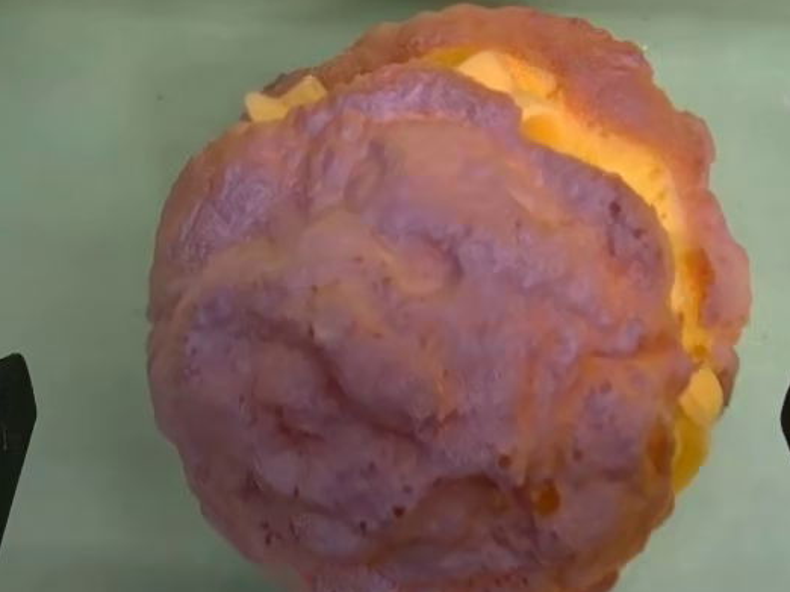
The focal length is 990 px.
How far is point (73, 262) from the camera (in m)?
0.152
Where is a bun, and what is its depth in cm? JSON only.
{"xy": [441, 324], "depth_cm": 9.1}
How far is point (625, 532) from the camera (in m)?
0.102
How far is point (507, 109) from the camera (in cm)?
9.8
